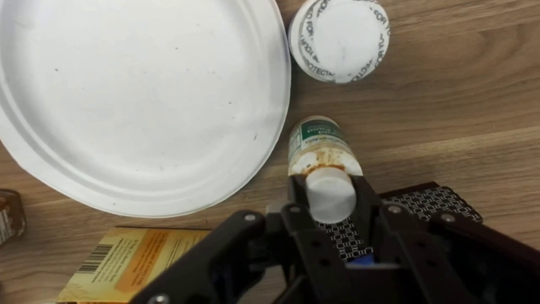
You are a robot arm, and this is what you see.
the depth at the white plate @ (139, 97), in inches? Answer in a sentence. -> The white plate @ (139, 97) has a depth from the camera of 9.2 in.
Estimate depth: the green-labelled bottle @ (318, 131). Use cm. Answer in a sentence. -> Looking through the camera, the green-labelled bottle @ (318, 131) is about 20.2 cm away.
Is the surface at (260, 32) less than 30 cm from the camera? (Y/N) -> Y.
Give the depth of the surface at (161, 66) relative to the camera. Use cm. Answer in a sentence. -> In this image, the depth of the surface at (161, 66) is roughly 22.5 cm.
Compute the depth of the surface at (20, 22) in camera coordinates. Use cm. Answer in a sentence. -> The distance between the lens and the surface at (20, 22) is 20.7 cm.
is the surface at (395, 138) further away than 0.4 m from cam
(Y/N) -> N.
